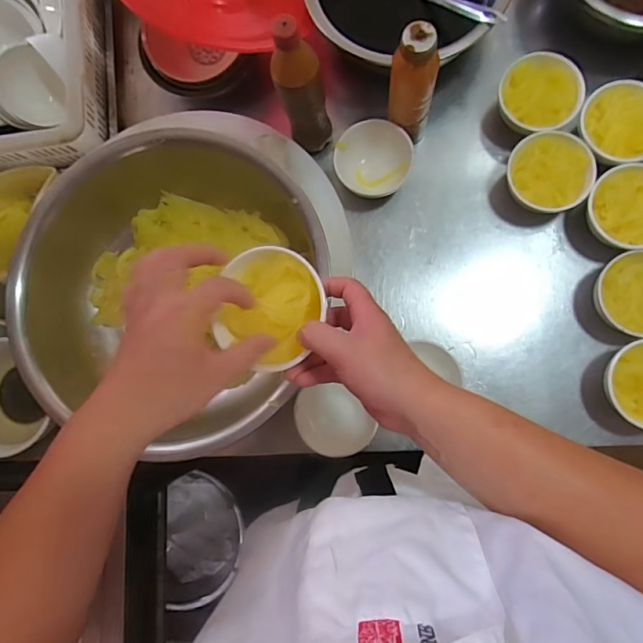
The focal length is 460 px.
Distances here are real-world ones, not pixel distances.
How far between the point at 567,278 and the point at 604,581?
48.3 cm

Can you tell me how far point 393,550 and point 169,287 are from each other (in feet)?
0.822

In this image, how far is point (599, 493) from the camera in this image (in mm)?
314

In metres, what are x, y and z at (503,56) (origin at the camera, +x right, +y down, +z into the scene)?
(0.278, -0.404, 0.706)

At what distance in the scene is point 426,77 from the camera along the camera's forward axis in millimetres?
573

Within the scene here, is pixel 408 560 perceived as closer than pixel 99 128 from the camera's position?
Yes

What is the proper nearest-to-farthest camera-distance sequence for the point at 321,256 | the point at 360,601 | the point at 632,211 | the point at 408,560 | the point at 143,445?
the point at 360,601
the point at 408,560
the point at 143,445
the point at 321,256
the point at 632,211

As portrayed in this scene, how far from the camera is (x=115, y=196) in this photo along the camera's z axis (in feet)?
2.265

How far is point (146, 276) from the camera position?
370 millimetres

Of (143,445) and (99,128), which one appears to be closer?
(143,445)

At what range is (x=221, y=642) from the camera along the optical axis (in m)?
0.303

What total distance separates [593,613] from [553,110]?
615 mm

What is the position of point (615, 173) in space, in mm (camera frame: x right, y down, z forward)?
(394, -198, 622)

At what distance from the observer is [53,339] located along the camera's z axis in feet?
2.155

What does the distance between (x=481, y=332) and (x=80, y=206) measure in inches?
24.08

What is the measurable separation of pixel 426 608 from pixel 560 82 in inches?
26.18

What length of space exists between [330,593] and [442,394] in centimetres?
15.6

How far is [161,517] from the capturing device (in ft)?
3.118

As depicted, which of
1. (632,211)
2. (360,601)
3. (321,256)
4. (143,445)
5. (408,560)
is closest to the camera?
(360,601)

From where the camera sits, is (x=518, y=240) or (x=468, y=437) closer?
(x=468, y=437)

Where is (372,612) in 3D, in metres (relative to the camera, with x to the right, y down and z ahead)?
(0.029, 0.166, 0.266)

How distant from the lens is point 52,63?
0.693m

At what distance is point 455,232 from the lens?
2.246 feet
